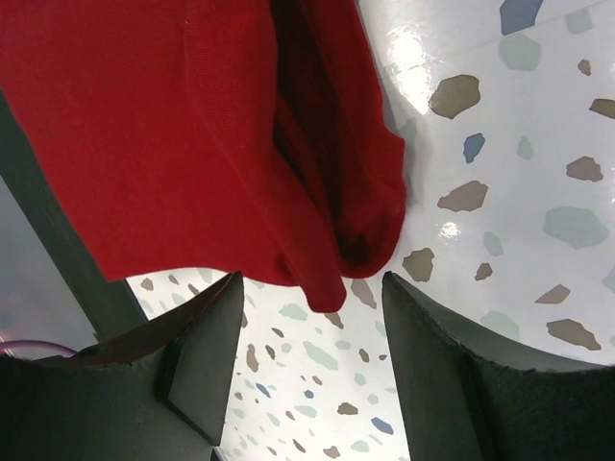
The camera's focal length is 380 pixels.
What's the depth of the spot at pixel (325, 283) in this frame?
156 mm
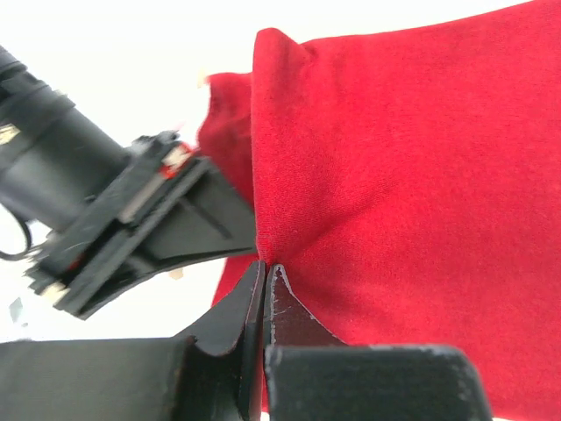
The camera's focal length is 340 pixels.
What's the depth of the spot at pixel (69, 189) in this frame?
151 mm
